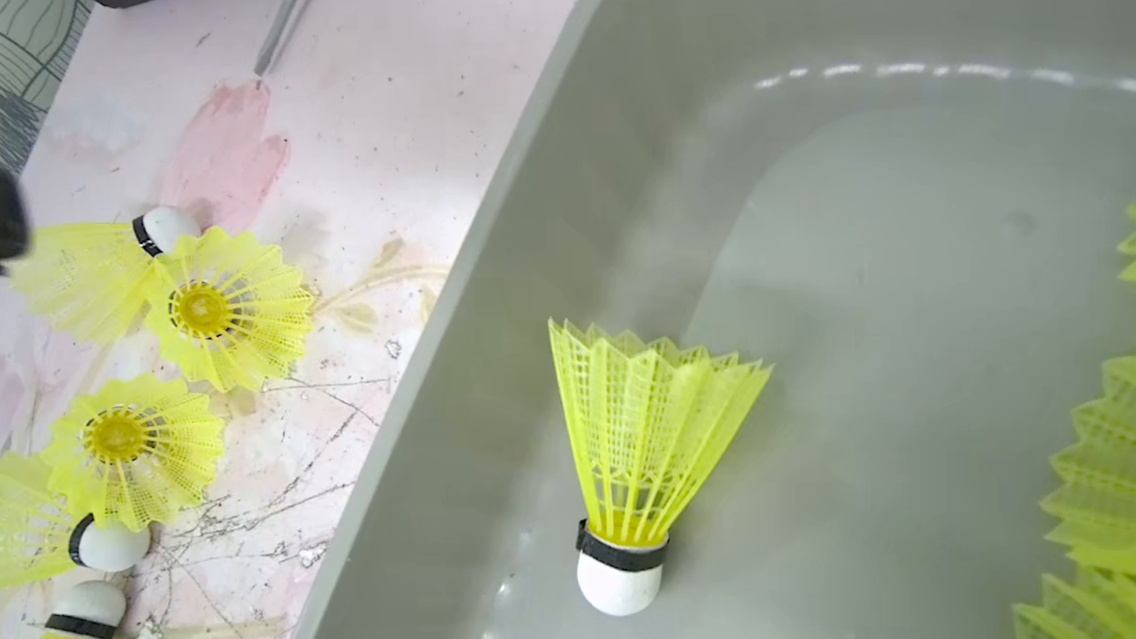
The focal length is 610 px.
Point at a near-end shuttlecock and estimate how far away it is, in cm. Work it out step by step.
Location: (136, 444)
Endpoints: (70, 407), (205, 492)
Size in the image = sqrt((205 - 70)^2 + (492 - 407)^2) = 160 px
True size: about 8.3 cm
Distance from the camera = focal length * true size / size in the image = 610 * 8.3 / 160 = 31.6 cm
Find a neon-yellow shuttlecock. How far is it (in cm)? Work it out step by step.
Location: (228, 319)
Endpoints: (160, 348), (301, 273)
Size in the image = sqrt((301 - 160)^2 + (348 - 273)^2) = 160 px
True size: about 7.2 cm
Distance from the camera = focal length * true size / size in the image = 610 * 7.2 / 160 = 27.4 cm
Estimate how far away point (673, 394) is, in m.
0.160
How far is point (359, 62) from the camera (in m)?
0.318
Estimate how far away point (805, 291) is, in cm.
19.3
